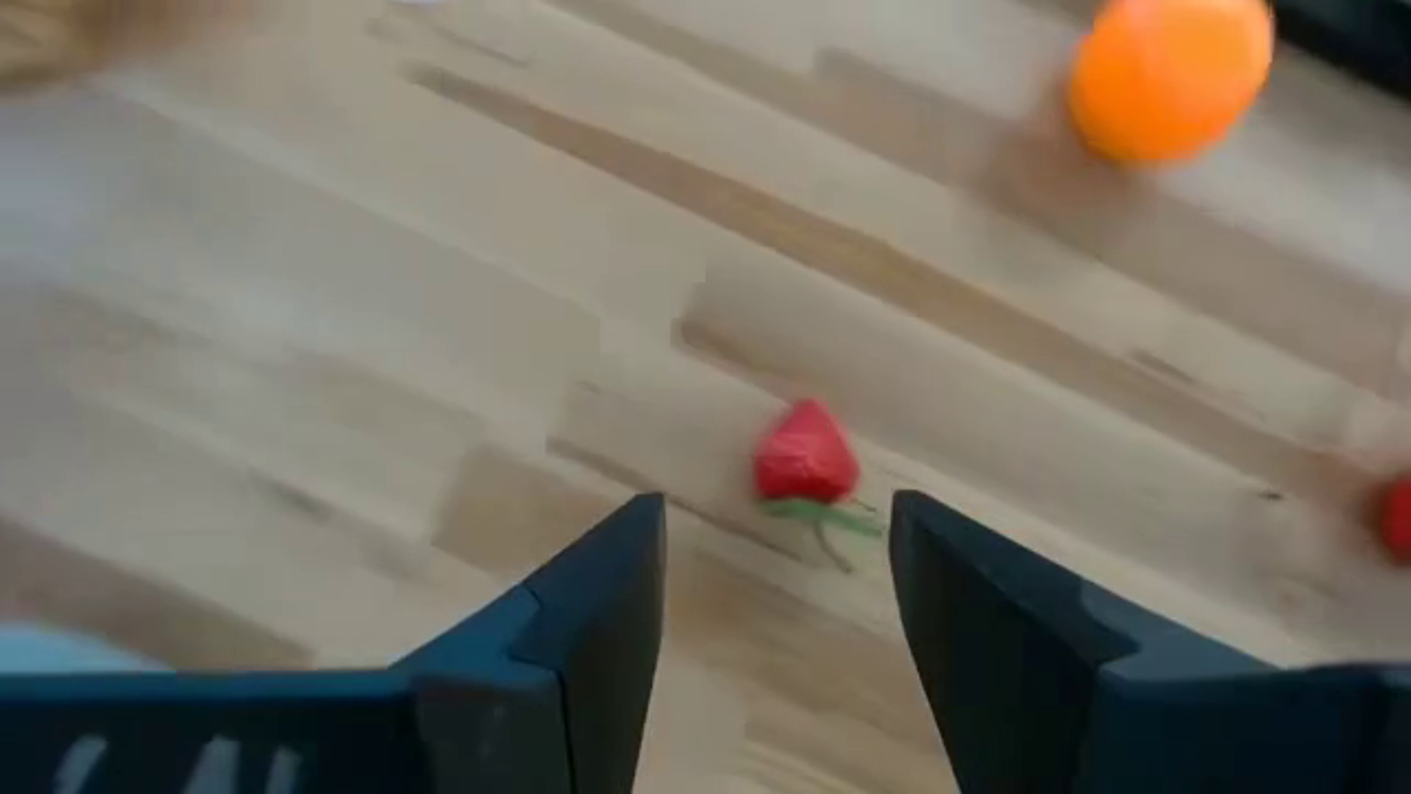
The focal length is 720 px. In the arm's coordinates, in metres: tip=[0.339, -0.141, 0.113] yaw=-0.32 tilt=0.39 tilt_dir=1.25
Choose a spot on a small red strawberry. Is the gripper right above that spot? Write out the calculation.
Small red strawberry: at (805, 459)
Spot straight below the gripper: (749, 472)
Offset right in the image ≈ 0.017 m
Offset up in the image ≈ 0.005 m
Image right, in the arm's axes = (cos(yaw), sin(yaw)) = (cos(-0.32), sin(-0.32)) = (0.949, -0.315)
Image up, in the arm's axes = (-sin(yaw), cos(yaw)) = (0.315, 0.949)
Move = offset right · image right + offset up · image up = 0.017 · (0.949, -0.315) + 0.005 · (0.315, 0.949) = (0.018, -0.001) m
Goal = tip + move = (0.339, -0.141) + (0.018, -0.001) = (0.357, -0.142) m
Length of the move = √(0.018² + (-0.001)²) = 0.018 m
Lined up (within 0.02 m)? 0.018 < 0.02, so yes
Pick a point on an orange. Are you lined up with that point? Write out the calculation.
Orange: at (1167, 76)
Spot straight below the gripper: (749, 472)
Offset right in the image ≈ 0.119 m
Offset up in the image ≈ 0.115 m
Image right, in the arm's axes = (cos(yaw), sin(yaw)) = (cos(-0.32), sin(-0.32)) = (0.949, -0.315)
Image up, in the arm's axes = (-sin(yaw), cos(yaw)) = (0.315, 0.949)
Move = offset right · image right + offset up · image up = 0.119 · (0.949, -0.315) + 0.115 · (0.315, 0.949) = (0.149, 0.072) m
Goal = tip + move = (0.339, -0.141) + (0.149, 0.072) = (0.488, -0.069) m
Length of the move = √(0.149² + 0.072²) = 0.165 m
Lined up (within 0.02 m)? 0.165 ≥ 0.02, so no
